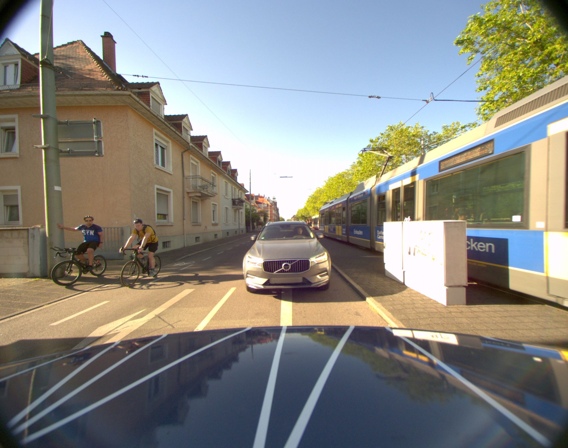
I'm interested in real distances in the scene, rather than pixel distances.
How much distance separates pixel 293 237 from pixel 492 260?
16.7 feet

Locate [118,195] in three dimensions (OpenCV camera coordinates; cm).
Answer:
(-770, -142, 920)

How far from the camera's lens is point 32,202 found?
923 cm

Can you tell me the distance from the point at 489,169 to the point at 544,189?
34.6 inches

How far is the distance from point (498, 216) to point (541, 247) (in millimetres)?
700

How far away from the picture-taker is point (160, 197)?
465 inches

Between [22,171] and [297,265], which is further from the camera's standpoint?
[22,171]

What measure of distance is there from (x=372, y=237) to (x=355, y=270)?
2.38 meters

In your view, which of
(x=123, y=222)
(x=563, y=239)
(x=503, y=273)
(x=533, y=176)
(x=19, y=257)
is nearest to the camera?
(x=563, y=239)

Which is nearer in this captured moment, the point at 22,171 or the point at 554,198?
the point at 554,198

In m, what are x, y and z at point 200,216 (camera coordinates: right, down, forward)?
(-7.13, -0.83, 16.76)

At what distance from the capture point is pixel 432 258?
345cm

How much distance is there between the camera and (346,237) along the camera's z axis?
39.8 feet

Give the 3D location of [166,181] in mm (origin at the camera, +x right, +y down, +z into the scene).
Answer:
(-7221, -2720, 12177)

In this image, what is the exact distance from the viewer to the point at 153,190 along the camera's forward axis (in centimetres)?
1092

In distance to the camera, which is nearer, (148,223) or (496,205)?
(496,205)

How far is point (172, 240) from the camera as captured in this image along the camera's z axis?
41.1 ft

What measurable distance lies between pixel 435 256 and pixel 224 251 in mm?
12061

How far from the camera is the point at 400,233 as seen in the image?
445 cm

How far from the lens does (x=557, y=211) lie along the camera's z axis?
2730 millimetres

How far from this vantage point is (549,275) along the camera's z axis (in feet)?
8.85

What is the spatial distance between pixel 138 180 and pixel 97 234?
15.1ft

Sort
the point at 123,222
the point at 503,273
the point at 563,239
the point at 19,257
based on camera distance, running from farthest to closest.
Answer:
the point at 123,222
the point at 19,257
the point at 503,273
the point at 563,239
